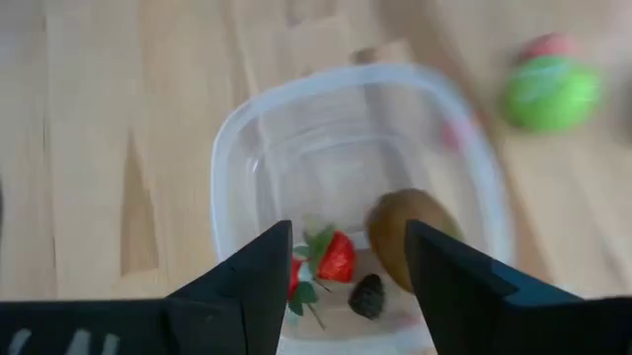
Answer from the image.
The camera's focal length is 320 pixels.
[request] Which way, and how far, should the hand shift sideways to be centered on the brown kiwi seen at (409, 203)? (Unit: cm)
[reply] To line the gripper up with the brown kiwi seen at (409, 203), it needs to move 4.2 centimetres right.
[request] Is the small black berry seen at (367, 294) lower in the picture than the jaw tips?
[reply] Yes.
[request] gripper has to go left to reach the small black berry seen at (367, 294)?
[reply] no
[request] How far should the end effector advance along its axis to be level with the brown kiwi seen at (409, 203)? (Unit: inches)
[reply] Along where the gripper points, the separation between its tips and the brown kiwi seen at (409, 203) is 3.1 inches.
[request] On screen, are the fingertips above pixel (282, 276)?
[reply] Yes.
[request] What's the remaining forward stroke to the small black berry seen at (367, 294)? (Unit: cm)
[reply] Counting only the direction the gripper points, the small black berry seen at (367, 294) is ahead of the jaw tips by 7.5 centimetres.
